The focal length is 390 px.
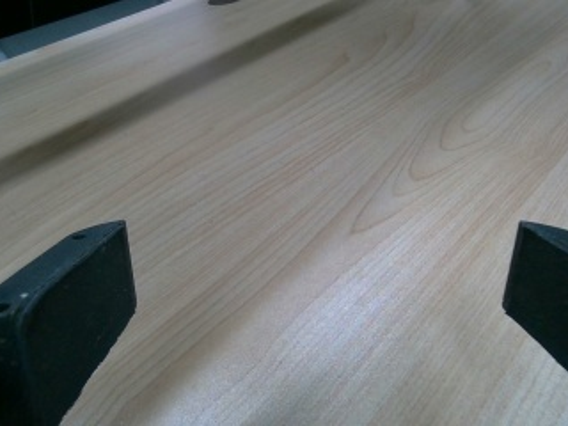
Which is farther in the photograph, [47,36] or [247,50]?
[47,36]

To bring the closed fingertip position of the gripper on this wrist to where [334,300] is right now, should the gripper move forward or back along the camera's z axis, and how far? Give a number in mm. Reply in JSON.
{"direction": "forward", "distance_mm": 30}

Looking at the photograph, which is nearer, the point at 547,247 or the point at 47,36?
the point at 547,247

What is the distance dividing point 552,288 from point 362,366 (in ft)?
0.21

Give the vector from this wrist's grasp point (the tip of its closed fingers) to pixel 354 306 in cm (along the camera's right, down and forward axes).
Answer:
(1.6, 2.7, 2.7)

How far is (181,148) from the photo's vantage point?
0.765 feet

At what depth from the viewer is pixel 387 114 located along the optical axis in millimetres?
231

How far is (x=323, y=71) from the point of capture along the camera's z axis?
286mm

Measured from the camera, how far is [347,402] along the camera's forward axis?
0.381 feet

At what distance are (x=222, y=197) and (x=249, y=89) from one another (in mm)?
121

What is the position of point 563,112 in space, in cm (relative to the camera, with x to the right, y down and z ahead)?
(15.4, -5.5, 21.3)

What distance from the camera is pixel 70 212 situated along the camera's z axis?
201 millimetres

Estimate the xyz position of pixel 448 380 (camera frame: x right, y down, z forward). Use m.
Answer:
(0.050, 0.051, 0.117)

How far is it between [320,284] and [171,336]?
5.8 centimetres

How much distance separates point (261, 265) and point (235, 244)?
18 millimetres

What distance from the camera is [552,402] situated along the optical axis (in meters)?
0.11

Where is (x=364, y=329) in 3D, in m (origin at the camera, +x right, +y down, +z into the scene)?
(0.028, 0.040, 0.133)

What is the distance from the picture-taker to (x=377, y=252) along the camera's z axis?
0.16 meters

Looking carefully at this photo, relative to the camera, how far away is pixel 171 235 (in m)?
0.18

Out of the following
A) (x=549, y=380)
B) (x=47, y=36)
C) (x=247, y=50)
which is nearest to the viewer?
(x=549, y=380)

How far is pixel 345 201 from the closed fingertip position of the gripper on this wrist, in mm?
72

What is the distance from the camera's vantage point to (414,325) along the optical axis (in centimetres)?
13.2

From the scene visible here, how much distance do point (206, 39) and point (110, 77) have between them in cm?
10.0

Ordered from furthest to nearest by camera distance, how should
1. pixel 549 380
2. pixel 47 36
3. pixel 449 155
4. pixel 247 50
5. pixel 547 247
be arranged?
pixel 47 36 > pixel 247 50 > pixel 449 155 > pixel 549 380 > pixel 547 247

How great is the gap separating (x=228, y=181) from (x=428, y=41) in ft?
0.69

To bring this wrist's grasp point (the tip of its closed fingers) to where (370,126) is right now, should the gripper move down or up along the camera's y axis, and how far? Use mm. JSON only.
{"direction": "up", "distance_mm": 57}
